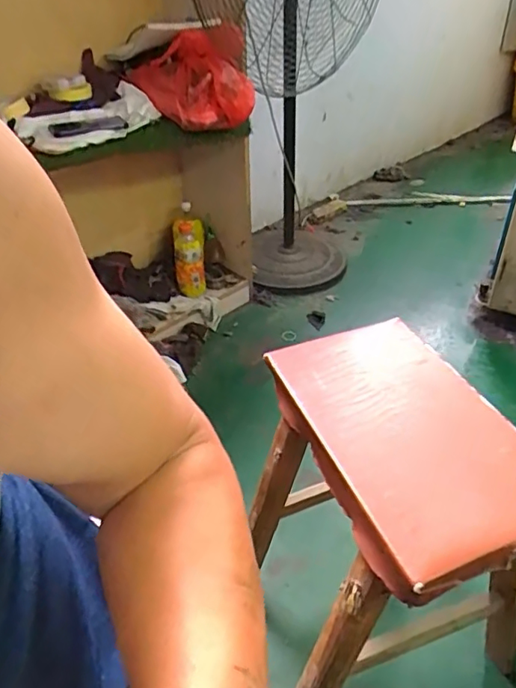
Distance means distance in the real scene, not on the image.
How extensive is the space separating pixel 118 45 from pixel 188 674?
1581mm

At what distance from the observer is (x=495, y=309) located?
1.710 metres

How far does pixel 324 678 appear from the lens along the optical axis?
0.681m

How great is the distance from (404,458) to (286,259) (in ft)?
4.805

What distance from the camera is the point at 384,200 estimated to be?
8.419ft

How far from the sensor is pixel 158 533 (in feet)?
0.914

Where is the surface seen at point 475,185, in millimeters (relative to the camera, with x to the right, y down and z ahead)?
(1009, -738, 2561)

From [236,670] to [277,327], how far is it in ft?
5.009

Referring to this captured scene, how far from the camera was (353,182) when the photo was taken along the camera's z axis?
2.812 metres

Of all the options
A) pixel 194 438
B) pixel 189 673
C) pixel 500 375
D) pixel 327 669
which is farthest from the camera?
pixel 500 375

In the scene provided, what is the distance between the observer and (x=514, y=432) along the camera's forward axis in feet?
2.086

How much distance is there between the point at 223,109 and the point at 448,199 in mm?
1622

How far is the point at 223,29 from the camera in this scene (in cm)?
130.0

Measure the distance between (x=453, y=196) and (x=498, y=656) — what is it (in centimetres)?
211.7

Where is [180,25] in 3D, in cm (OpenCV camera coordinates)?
(-18.8, -77.4, 134.1)

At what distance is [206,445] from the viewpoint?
326 millimetres

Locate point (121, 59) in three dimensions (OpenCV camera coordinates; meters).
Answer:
(-0.362, -0.754, 1.460)

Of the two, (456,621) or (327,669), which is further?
(456,621)

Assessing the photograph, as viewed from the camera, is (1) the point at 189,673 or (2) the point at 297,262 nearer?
(1) the point at 189,673

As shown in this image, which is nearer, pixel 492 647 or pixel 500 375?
pixel 492 647

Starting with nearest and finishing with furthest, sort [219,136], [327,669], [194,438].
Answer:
[194,438]
[327,669]
[219,136]

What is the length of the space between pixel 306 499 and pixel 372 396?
0.917ft

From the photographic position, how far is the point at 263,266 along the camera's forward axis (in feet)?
6.650
